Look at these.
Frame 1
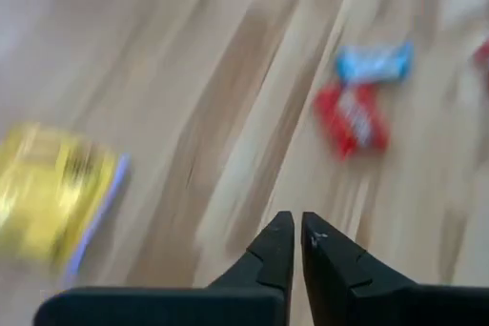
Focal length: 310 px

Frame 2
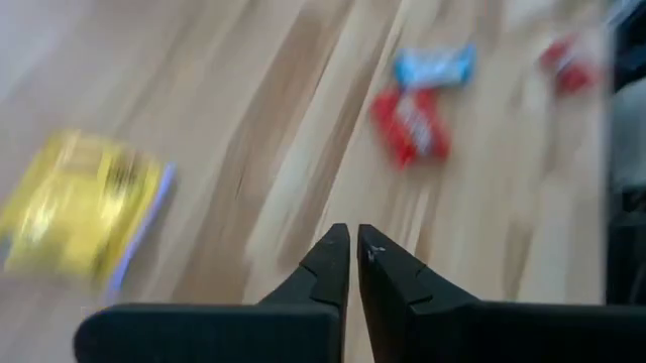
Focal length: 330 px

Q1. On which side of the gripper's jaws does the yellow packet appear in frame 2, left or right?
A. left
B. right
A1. A

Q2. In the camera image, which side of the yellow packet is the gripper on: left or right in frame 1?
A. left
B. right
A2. B

